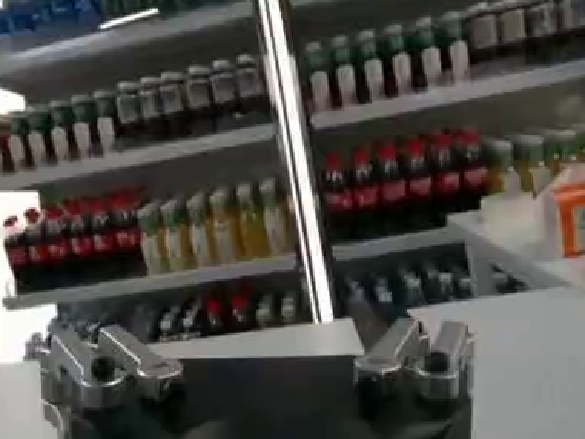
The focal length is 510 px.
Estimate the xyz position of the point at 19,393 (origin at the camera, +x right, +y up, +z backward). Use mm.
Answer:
(-318, -203, -564)

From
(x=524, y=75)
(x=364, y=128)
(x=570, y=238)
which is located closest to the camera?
(x=570, y=238)

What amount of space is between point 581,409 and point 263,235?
1.053m

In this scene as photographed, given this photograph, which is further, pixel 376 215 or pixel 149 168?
pixel 149 168

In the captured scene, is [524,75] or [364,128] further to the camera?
[364,128]

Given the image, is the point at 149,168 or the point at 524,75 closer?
the point at 524,75

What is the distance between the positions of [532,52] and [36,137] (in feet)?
4.559

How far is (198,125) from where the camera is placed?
4.693 ft

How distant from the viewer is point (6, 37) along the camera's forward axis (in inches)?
56.64

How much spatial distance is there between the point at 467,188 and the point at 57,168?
112.8 cm

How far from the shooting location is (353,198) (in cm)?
137.4

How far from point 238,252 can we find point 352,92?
0.531 meters

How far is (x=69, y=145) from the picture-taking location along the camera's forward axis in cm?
144.0

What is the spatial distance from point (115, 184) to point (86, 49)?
492mm

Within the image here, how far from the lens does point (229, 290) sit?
153.5cm

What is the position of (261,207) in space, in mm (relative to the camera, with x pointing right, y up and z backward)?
(-89, 33, -1414)

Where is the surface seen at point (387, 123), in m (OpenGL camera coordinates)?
(0.292, 0.300, -1.621)

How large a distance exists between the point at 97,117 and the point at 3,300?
24.20 inches

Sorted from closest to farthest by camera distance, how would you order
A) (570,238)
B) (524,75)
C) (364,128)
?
(570,238), (524,75), (364,128)

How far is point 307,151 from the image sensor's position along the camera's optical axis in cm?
126.0

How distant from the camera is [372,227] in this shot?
140.6 cm

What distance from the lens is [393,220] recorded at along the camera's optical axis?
141.3cm

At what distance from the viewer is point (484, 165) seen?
53.90 inches
